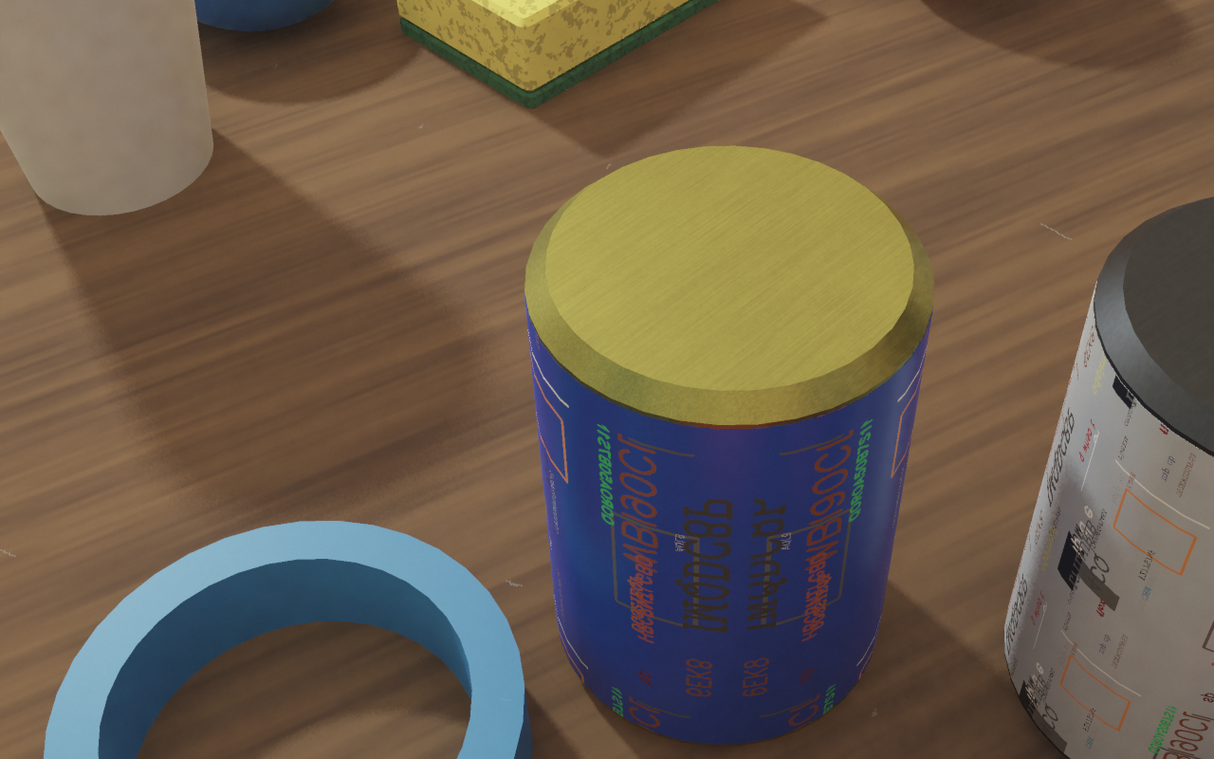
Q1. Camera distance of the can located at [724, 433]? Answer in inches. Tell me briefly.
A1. It's roughly 9.8 inches from the lens.

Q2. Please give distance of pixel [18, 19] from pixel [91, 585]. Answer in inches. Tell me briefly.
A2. About 6.0 inches.

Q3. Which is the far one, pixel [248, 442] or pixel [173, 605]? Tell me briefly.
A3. Pixel [248, 442] is the more distant one.

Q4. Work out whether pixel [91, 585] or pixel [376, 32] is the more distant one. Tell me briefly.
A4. Pixel [376, 32], I'd say.

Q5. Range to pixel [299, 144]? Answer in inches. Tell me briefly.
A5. I'd say 18.9 inches.

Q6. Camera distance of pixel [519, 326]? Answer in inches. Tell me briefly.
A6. Depth: 16.5 inches.

